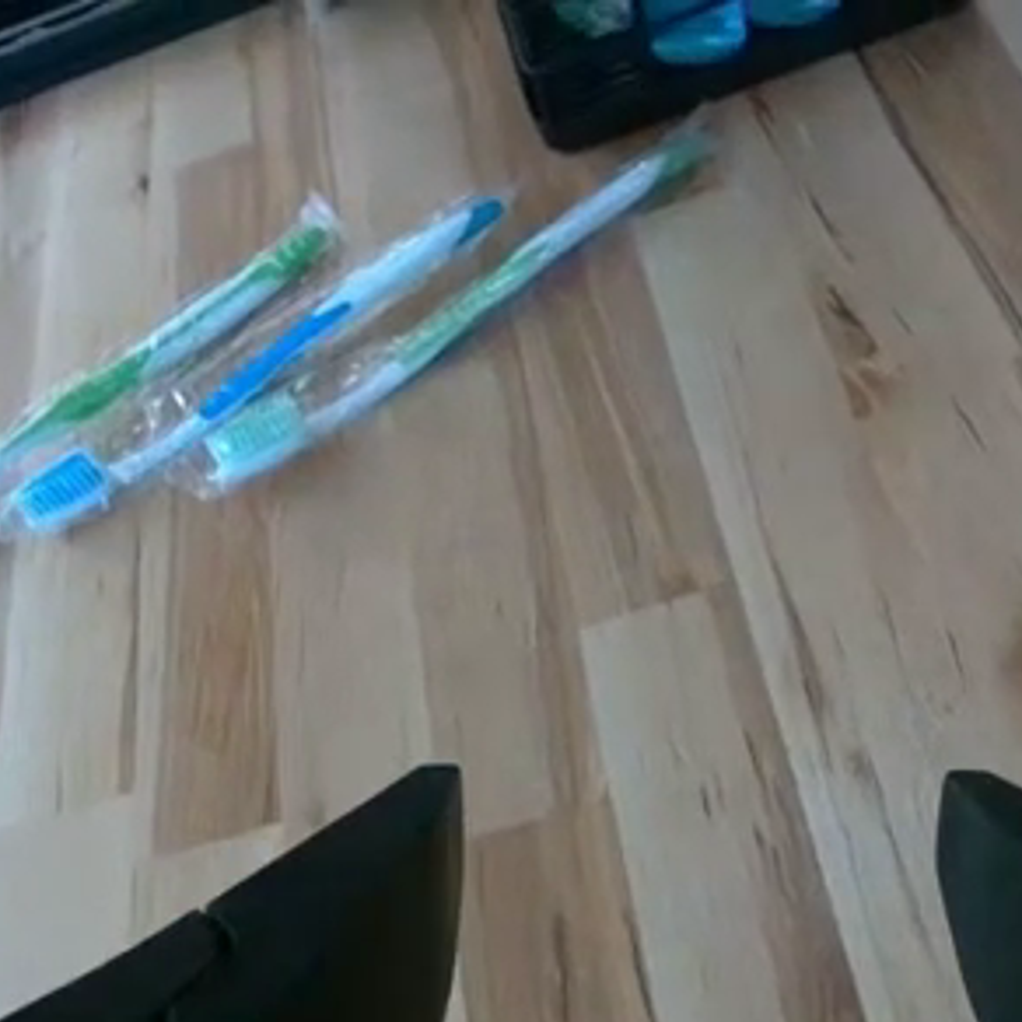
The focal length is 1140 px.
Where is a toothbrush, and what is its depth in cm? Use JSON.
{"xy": [78, 484], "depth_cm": 35.9}
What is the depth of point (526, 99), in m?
0.39
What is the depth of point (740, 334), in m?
0.34
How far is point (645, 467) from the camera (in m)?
0.32
